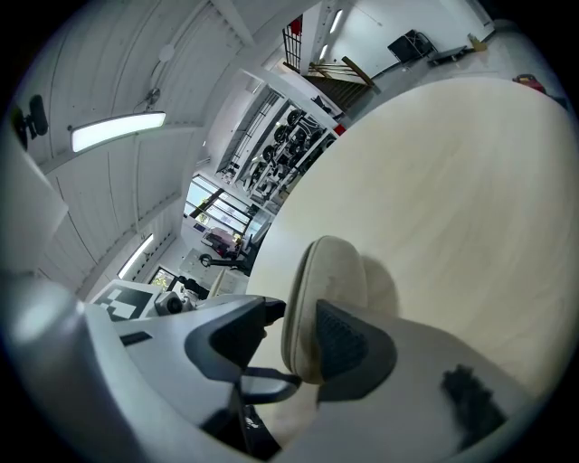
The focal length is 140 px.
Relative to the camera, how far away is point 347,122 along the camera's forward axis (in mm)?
2771

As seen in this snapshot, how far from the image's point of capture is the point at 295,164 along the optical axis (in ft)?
7.535

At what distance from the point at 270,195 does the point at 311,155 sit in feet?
3.762

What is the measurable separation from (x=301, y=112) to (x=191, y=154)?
256.4 cm

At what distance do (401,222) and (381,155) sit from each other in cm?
20.2

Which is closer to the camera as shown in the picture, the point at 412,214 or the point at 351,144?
the point at 412,214

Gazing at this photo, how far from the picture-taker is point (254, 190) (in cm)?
253.5

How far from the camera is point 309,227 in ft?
1.230

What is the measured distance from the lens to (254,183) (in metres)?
2.499

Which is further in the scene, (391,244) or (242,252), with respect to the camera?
(242,252)

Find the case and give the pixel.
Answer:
[330, 297]

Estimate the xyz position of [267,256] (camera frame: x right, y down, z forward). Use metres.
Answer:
(-0.101, 0.096, 0.538)

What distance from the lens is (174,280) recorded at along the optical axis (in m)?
3.443

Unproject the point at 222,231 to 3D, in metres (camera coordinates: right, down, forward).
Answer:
(-2.834, -0.064, 5.140)

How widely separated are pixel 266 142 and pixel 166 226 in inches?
152.43

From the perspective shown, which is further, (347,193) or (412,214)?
(347,193)

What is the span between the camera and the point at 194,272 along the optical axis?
11.440 ft

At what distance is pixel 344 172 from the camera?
1.221ft
